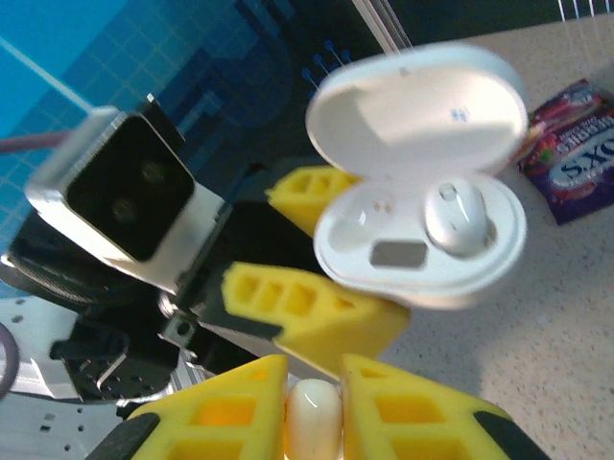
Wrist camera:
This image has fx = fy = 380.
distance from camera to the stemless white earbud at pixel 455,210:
9.5 cm
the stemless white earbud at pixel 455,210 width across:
1.5 cm
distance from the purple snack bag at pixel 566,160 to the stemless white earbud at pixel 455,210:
35.7 cm
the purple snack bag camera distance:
36.9 cm
